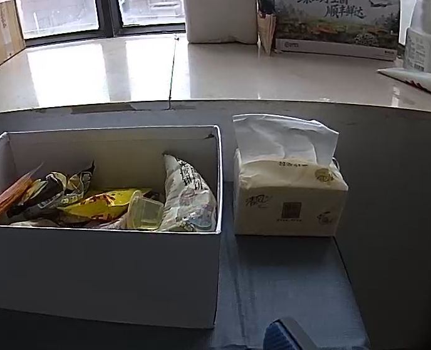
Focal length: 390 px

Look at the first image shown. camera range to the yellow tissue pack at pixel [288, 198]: 0.446 m
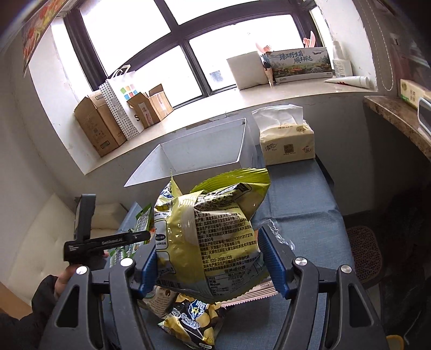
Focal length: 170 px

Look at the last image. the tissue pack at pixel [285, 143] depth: 0.347 m
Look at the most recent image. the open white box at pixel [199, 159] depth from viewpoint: 0.500 m
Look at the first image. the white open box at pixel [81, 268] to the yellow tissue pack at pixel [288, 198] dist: 0.247 m
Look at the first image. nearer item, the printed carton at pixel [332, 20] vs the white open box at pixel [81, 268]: the white open box
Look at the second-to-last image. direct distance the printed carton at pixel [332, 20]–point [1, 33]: 0.768 m
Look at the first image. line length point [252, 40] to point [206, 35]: 0.106 m
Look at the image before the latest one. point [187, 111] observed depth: 0.529 m
